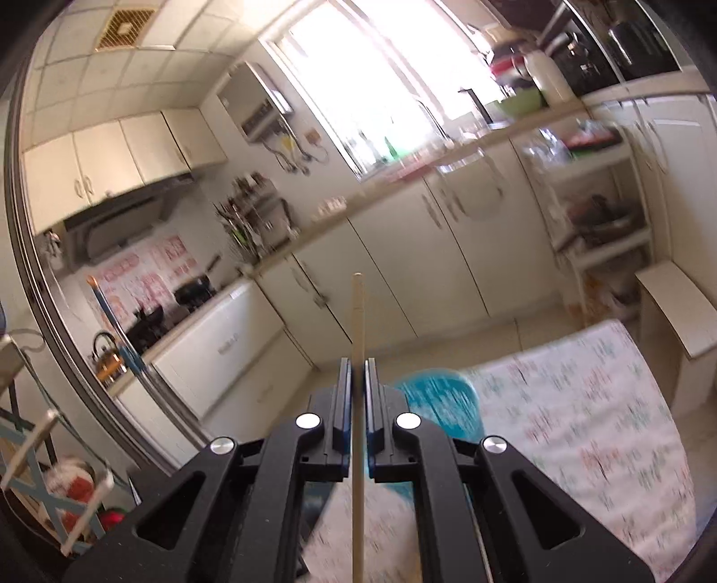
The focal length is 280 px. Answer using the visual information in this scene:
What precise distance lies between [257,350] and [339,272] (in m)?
0.61

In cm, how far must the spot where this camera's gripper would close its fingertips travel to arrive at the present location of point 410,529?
28.8

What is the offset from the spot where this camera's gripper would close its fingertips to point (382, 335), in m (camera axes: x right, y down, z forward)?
(0.121, 0.140, 1.265)

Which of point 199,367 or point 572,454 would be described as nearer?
point 572,454

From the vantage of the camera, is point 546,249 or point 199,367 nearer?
point 546,249

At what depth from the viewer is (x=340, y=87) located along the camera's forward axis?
1.32m

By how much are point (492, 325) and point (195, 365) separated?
1352mm

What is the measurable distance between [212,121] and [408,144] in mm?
1553

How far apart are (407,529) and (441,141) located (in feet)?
5.24

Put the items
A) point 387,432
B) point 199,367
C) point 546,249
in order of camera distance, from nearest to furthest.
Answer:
point 387,432, point 546,249, point 199,367

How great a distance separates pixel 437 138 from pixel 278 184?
1084mm

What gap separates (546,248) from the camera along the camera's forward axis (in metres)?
0.87

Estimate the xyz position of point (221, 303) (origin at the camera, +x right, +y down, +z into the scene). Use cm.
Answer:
(-69.6, 1.5, 127.7)

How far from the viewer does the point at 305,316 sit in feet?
4.95

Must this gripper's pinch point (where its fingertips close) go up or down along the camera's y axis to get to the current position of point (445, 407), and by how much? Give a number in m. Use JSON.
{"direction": "down", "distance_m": 0.077}

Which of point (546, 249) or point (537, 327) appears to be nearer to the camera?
point (546, 249)

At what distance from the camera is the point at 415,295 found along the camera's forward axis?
3.954 ft

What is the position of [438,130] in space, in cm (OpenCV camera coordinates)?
(43.0, -91.5, 123.6)

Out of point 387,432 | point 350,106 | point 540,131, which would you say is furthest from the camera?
point 350,106

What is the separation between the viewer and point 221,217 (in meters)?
1.87

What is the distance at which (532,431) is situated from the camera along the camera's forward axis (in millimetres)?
281

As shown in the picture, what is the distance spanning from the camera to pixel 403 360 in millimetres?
1345

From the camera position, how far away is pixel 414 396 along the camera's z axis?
0.30 meters

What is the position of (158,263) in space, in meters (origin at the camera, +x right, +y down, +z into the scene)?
(-1.378, -0.252, 1.529)

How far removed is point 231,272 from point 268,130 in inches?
43.61

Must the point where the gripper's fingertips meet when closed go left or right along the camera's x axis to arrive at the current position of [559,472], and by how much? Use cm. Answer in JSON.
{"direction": "right", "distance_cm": 23.0}

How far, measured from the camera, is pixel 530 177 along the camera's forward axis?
0.77 metres
